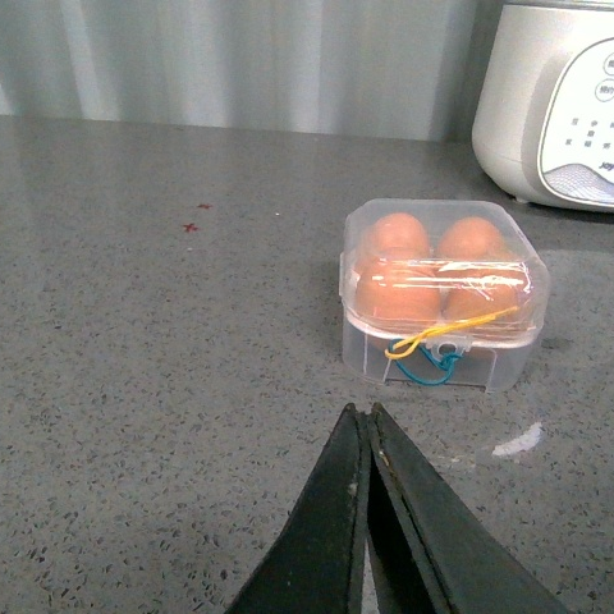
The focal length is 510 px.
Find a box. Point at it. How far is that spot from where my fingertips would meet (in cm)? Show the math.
Where the fingertips would meet: pixel (354, 422), depth ≈ 10.2 cm
Box: pixel (445, 282), depth ≈ 23.6 cm
Forward = object depth − fingertip depth = 23.6 − 10.2 = 13.4 cm
Right of the fingertips ≈ 5.4 cm
Down from the fingertips ≈ -3.7 cm
Distance = √(forward² + right² + down²) = √(13.4² + 5.4² + (-3.7)²) = 14.9 cm
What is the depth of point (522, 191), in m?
0.47
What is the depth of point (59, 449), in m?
0.21
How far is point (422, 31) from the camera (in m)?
0.62
